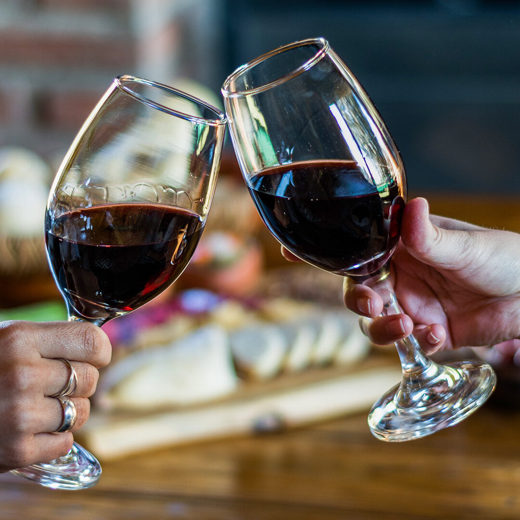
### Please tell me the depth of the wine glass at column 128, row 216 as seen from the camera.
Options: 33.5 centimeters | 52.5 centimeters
52.5 centimeters

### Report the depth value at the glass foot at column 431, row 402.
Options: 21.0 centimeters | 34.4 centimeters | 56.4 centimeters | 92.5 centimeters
56.4 centimeters

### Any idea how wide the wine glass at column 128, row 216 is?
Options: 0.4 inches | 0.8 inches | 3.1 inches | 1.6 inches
3.1 inches

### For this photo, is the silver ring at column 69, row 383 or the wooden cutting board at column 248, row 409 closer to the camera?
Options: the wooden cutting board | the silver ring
the silver ring

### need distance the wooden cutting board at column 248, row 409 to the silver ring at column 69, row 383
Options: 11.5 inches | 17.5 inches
11.5 inches

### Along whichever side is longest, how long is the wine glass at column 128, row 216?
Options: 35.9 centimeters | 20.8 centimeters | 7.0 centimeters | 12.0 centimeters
20.8 centimeters

